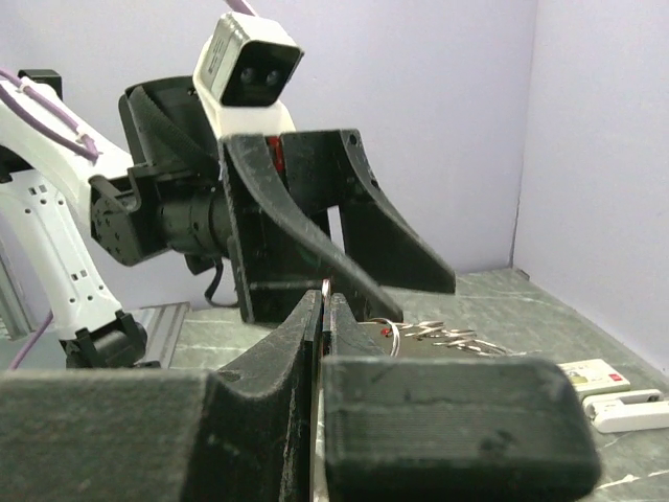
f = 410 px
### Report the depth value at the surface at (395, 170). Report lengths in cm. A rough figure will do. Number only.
82

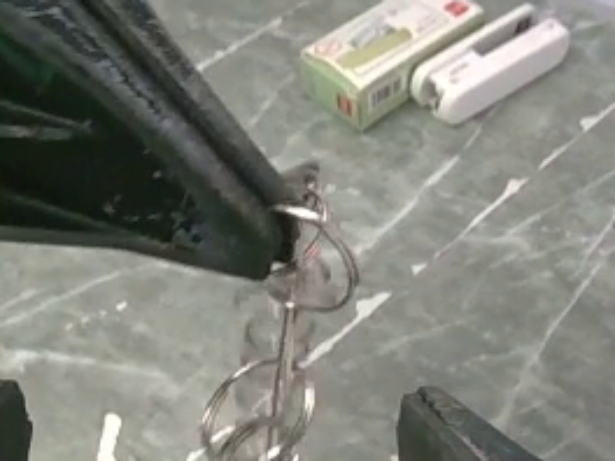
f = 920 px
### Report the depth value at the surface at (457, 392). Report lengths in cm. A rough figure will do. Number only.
46

